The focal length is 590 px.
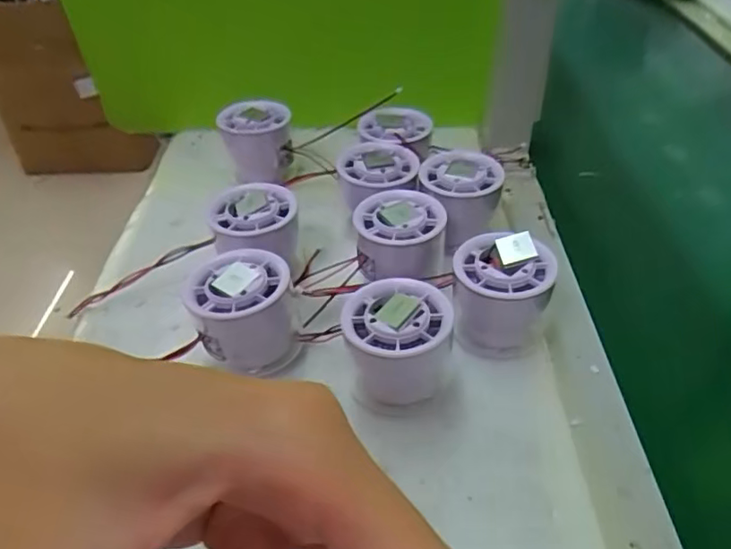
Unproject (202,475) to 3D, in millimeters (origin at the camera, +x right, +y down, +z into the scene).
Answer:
(-29, 36, 104)

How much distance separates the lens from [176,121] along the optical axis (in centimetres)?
56.9

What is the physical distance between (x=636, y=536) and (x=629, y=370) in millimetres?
775

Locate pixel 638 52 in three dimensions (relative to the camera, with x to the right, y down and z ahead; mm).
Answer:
(517, -418, 1123)

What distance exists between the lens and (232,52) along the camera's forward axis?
429mm

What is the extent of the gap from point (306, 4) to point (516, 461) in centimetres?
24.7

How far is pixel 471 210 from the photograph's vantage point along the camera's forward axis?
15.89 inches

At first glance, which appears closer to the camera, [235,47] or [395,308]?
[395,308]

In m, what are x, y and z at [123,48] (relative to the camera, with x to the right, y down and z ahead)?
(-0.201, -0.187, 0.521)

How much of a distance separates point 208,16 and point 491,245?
0.780ft

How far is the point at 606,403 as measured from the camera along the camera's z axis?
0.325 meters

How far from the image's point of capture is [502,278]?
32.0cm

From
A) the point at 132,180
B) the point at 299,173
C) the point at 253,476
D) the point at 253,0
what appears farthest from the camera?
the point at 132,180

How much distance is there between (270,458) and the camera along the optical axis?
105 mm

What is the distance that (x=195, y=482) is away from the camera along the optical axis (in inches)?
4.08

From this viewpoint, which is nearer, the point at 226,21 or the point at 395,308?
the point at 395,308

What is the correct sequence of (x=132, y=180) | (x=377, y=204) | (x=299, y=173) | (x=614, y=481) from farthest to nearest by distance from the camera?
(x=132, y=180) > (x=299, y=173) > (x=377, y=204) > (x=614, y=481)

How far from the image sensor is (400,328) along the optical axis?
29.3cm

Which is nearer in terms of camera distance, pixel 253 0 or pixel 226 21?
pixel 253 0

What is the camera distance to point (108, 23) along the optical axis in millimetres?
509

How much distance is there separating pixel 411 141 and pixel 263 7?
0.503 feet

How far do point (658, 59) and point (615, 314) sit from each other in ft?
1.745

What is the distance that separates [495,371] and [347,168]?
17.9cm
